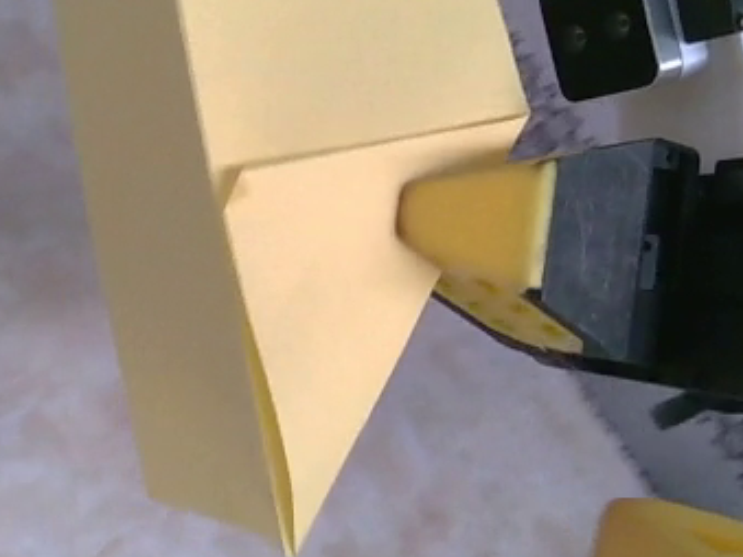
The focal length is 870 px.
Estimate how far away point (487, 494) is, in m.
0.530
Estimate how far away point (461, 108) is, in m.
0.237
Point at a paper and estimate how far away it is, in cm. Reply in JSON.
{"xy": [286, 47], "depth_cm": 22.2}
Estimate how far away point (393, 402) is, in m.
0.522
